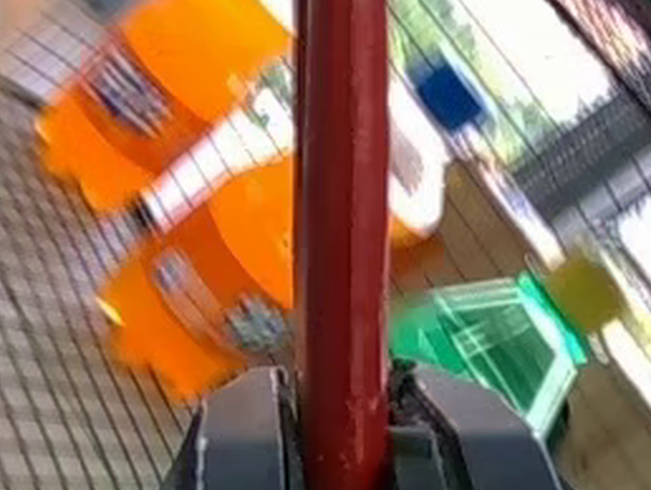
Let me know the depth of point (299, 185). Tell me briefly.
Looks like 0.082 meters.
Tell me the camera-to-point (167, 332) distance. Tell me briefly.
It's 0.361 meters away.
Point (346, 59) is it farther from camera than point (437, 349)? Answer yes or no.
no
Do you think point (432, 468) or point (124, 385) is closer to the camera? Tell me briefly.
Point (432, 468), it seems.
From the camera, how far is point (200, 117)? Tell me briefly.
Close to 0.419 meters.
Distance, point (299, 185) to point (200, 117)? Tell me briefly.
My estimate is 0.344 meters.
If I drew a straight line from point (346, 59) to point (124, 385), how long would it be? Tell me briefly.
That's roughly 0.315 meters.
